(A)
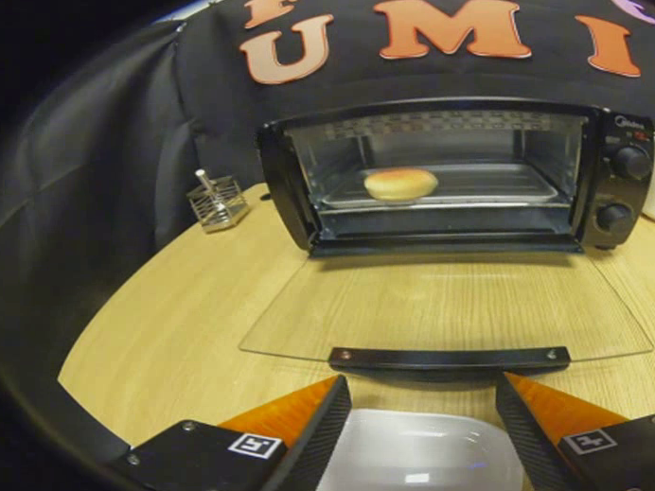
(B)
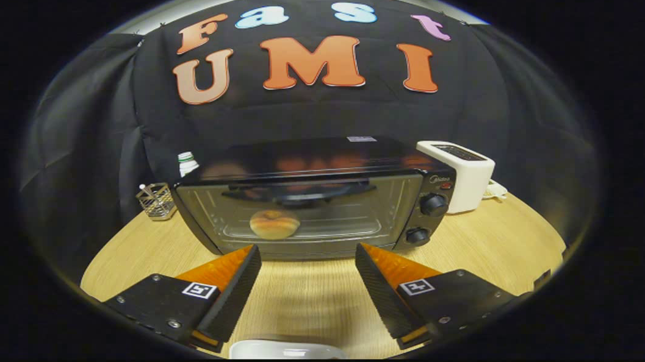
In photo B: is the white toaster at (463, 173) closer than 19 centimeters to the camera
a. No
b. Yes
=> a
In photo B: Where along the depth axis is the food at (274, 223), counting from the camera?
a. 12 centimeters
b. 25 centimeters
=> b
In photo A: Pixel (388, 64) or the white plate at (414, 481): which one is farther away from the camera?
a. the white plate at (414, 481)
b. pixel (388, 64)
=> b
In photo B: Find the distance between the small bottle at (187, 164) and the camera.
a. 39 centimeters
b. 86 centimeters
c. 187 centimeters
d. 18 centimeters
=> a
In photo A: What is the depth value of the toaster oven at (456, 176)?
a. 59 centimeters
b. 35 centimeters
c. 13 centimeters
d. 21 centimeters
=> b
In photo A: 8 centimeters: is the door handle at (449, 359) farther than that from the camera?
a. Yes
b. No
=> a
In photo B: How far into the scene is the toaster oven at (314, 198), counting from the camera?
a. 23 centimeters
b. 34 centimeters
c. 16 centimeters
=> a
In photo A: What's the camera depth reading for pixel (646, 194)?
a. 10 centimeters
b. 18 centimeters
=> b
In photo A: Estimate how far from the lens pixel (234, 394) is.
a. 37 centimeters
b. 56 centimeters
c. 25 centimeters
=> c
